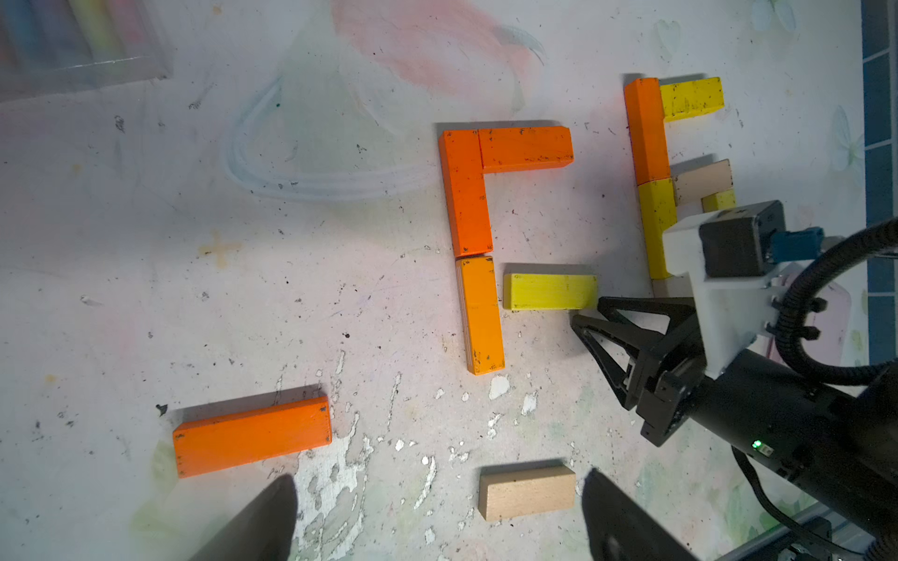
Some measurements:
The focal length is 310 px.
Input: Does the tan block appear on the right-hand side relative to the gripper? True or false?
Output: true
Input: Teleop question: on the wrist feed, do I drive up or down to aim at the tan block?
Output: down
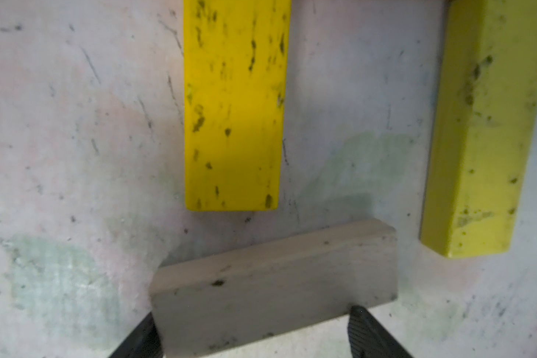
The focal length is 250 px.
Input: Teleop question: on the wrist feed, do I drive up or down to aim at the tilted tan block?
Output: up
